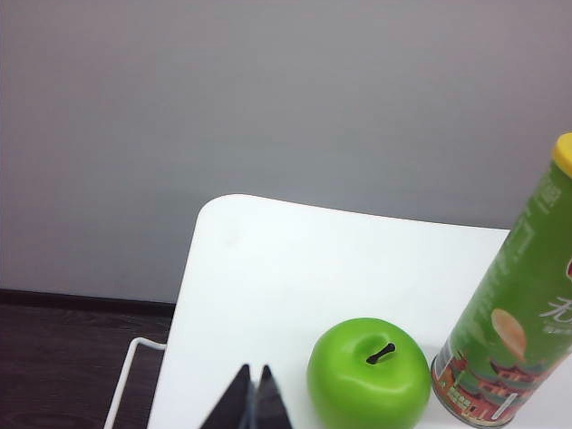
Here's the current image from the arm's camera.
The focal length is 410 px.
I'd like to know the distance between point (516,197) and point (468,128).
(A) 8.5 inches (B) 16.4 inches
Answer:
(A) 8.5 inches
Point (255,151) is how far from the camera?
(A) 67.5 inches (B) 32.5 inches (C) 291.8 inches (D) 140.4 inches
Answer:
(B) 32.5 inches
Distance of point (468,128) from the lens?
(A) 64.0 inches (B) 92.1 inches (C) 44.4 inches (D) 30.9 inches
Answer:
(D) 30.9 inches
